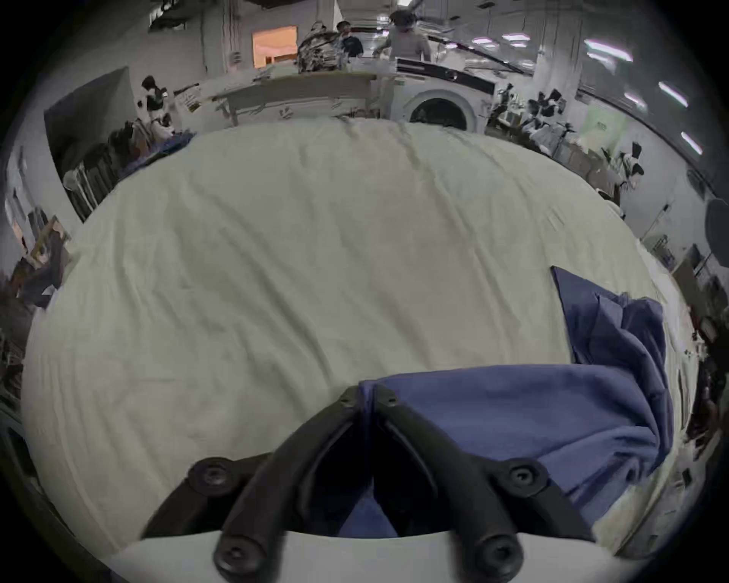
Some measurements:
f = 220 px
What's the depth of the point at (529, 387) in this frame? Tell me briefly.

Around 0.121 metres.

Estimate the camera's range to the point at (317, 272). Tell me briefly.

Close to 0.170 metres.

Looking at this photo, would you say the point at (242, 125) is nearer to the camera than the point at (288, 251)? Write 1 for yes and 0 for no.

0

What depth does the camera see the point at (398, 384) at? Answer in a sentence.

The depth is 0.129 metres.

dist the point at (496, 308) to the point at (242, 125)? Tell me briefly.

approx 0.828 metres

Tell me the distance between the camera and the point at (496, 308). Tell me briefly.

0.166 metres or so.

